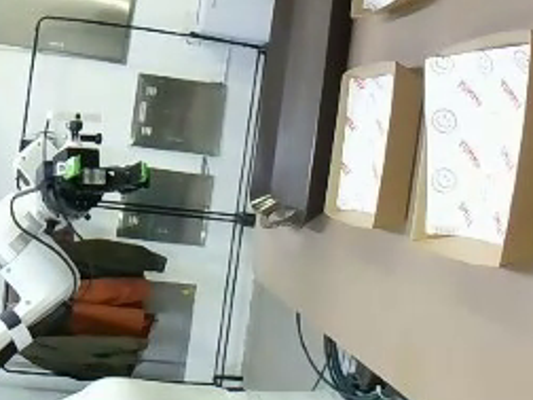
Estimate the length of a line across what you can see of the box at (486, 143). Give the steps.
Physical span ≈ 15.3 cm
Edge pixels: (475, 264), (497, 34)
Span in pixels = √((497 − 475)² + (264 − 34)²) = 231 px
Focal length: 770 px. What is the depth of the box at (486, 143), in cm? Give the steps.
Depth = focal length × physical span / span in pixels = 770 × 15.3 / 231 = 51.0 cm
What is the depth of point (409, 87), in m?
0.63
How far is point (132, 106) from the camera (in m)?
4.33
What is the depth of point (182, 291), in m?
4.45
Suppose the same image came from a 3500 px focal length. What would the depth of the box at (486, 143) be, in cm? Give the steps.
Depth = focal length × physical span / span in pixels = 3500 × 15.3 / 231 = 231.8 cm
